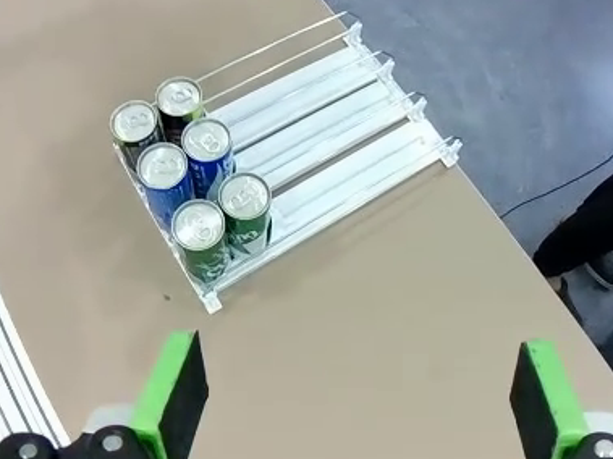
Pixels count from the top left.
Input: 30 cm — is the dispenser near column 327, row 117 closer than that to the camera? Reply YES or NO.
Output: NO
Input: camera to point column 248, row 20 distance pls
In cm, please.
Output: 81.6 cm from the camera.
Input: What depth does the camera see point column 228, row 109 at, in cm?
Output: Its depth is about 75.7 cm.
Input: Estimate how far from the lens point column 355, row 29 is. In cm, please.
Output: It's roughly 81.1 cm from the lens.
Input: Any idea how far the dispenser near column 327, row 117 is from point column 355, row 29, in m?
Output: Estimated: 0.154 m.
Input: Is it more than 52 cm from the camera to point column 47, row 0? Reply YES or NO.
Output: YES
